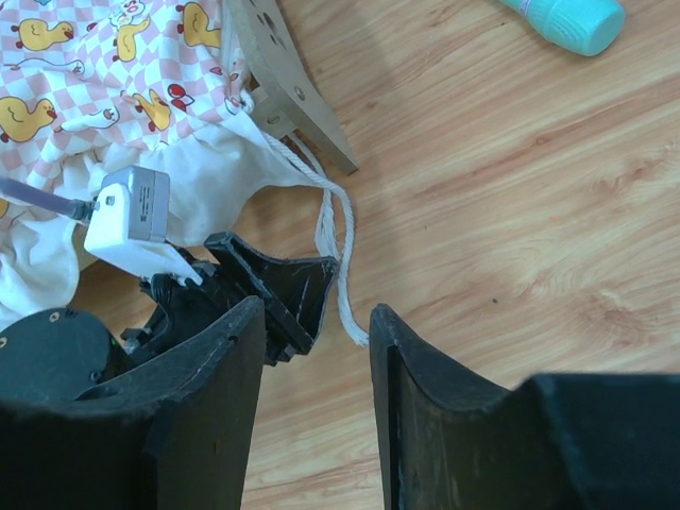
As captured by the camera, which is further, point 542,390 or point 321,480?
point 321,480

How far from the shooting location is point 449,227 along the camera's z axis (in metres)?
0.37

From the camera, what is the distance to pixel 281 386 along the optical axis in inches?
15.63

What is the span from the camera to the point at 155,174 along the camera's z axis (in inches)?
9.92

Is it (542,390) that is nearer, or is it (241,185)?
(542,390)

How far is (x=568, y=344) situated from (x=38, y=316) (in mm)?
311

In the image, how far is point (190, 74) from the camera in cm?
33.0

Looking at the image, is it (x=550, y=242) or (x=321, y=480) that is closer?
(x=550, y=242)

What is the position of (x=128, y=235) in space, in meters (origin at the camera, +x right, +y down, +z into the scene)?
(-0.110, -0.010, 0.234)

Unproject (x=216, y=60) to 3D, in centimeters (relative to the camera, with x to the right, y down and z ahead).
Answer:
(-9.5, -15.0, 34.6)

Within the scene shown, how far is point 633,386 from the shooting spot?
0.03 metres

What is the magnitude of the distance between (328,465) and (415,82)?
1.124ft

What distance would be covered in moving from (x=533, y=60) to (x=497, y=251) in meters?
0.17

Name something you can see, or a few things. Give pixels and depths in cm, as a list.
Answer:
- bare desk (579, 213): 33.0 cm

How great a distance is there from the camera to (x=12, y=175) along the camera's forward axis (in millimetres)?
375

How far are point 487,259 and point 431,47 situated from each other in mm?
214

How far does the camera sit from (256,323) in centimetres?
13.6

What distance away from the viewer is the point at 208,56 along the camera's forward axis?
34.0 centimetres
